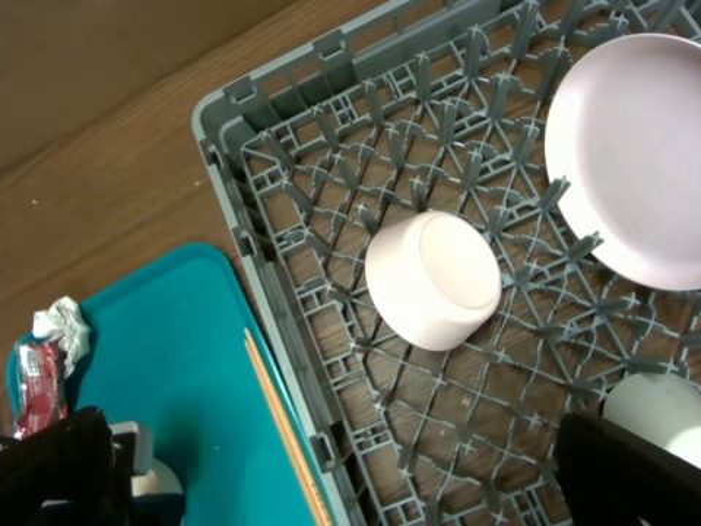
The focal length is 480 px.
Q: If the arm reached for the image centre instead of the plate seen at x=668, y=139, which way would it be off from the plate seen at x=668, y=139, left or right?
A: Left
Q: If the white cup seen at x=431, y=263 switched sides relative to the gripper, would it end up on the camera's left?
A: Yes
